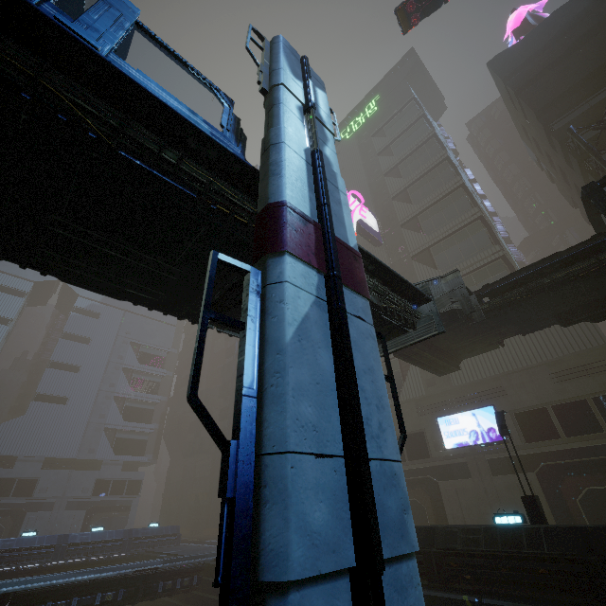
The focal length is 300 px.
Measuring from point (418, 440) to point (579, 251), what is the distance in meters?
23.5

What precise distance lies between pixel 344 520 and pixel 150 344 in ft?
249

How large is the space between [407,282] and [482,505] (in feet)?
83.2

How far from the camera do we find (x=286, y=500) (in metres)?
2.61

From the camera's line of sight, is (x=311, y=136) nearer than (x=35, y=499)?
Yes

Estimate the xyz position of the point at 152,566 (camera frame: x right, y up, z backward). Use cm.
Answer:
(-1102, -1936, -2225)

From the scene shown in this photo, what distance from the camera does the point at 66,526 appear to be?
48031mm

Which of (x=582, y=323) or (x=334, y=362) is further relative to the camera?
(x=582, y=323)

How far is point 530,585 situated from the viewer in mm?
11320

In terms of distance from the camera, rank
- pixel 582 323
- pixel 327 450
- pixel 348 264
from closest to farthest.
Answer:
pixel 327 450
pixel 348 264
pixel 582 323

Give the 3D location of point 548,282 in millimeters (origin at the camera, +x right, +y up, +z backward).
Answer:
(11765, 975, -14508)

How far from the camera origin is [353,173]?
183 feet

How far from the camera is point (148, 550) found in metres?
33.0

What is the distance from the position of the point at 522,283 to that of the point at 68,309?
83.5 meters

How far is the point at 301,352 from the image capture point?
352cm

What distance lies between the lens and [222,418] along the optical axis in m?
53.0

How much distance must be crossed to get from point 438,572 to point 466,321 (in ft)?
38.4

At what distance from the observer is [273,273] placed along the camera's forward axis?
4055 mm

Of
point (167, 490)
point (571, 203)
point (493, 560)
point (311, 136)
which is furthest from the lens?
point (167, 490)

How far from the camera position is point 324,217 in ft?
17.7

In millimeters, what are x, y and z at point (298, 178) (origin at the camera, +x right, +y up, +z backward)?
(-78, 2286, -5562)

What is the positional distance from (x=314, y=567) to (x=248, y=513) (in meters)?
0.68
